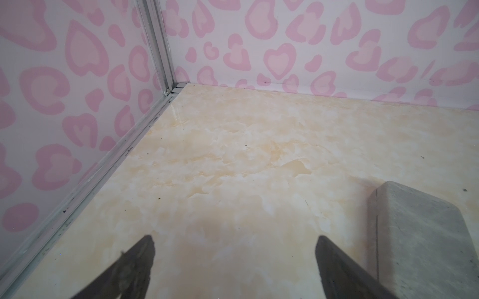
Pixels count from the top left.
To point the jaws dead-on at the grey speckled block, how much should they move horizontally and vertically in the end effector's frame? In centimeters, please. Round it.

Right by 16 centimetres / down by 5 centimetres

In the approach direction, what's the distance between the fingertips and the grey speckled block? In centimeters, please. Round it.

Around 3 centimetres

